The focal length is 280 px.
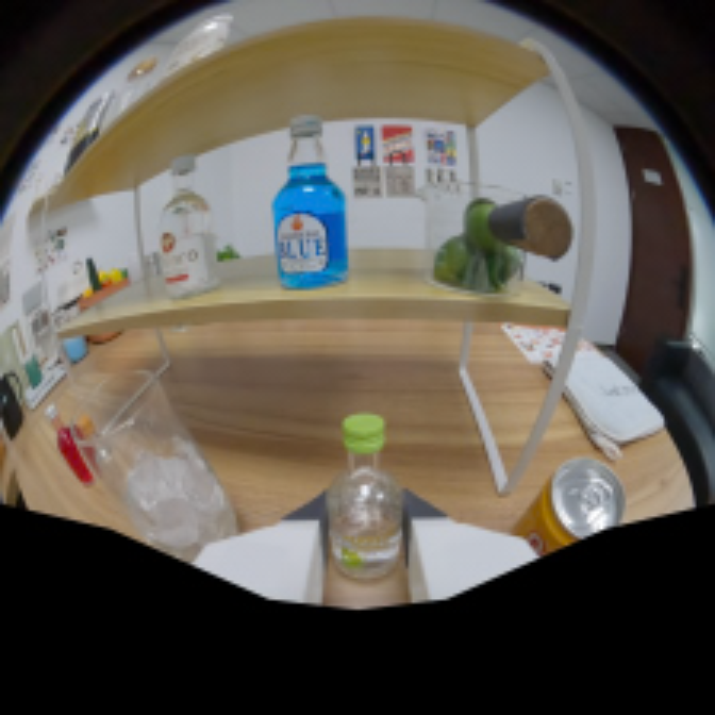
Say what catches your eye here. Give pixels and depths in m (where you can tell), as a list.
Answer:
- light wooden shelf (336, 295): 0.127 m
- blue bottle (308, 215): 0.119 m
- wooden tabletop (320, 400): 0.318 m
- clear glass (151, 464)
- small clear bottle (365, 512)
- yellow can (576, 502)

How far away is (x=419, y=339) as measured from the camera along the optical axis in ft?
1.478

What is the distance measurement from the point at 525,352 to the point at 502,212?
0.391 metres

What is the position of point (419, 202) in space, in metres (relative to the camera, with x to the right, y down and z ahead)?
(0.414, -1.048, 1.621)

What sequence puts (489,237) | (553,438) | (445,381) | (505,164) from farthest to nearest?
(505,164), (445,381), (553,438), (489,237)

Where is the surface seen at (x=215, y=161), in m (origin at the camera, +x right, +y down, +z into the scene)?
(-0.982, -1.371, 1.352)

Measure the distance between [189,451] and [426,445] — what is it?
0.203 m

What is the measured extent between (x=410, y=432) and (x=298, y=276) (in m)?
0.193

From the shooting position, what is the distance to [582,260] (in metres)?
0.094

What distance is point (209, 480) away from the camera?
0.410 ft

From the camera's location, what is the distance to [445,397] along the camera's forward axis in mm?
313

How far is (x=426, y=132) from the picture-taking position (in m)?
1.356

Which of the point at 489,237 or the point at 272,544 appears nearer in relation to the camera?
the point at 272,544

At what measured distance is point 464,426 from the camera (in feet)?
0.880

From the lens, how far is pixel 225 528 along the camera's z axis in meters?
0.131

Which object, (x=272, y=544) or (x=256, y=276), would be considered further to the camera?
(x=256, y=276)

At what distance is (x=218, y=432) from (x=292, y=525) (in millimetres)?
219

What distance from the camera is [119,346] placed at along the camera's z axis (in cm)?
50.6
